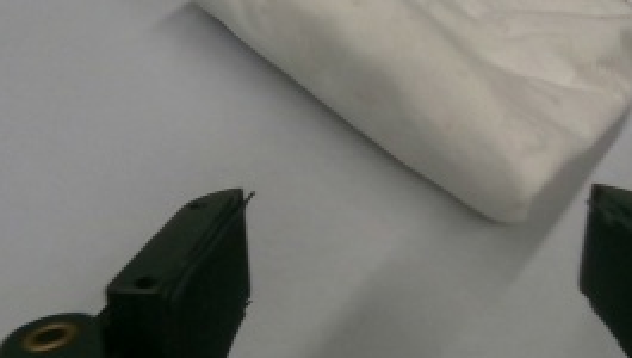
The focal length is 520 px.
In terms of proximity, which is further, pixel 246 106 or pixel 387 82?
pixel 246 106

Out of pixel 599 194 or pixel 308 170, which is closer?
pixel 599 194

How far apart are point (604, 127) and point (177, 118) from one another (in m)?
0.145

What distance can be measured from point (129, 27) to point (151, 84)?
39mm

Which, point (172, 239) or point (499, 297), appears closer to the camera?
point (172, 239)

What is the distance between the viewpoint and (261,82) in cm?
20.2

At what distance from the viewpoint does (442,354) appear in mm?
134

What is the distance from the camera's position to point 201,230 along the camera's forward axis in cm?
8.3

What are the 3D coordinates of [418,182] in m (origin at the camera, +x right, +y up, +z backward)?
(0.034, -0.001, -0.168)

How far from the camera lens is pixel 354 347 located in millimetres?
138

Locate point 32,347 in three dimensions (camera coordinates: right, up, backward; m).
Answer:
(-0.035, -0.021, -0.067)

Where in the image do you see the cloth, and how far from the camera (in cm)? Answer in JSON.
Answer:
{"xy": [418, 36], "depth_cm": 15.4}

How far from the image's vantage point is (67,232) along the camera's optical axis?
0.550 feet

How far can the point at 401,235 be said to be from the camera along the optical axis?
0.514ft

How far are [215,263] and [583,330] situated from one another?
107 mm

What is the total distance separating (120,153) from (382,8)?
0.333ft

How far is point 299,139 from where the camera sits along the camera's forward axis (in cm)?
18.3

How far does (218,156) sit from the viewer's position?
18.1 centimetres
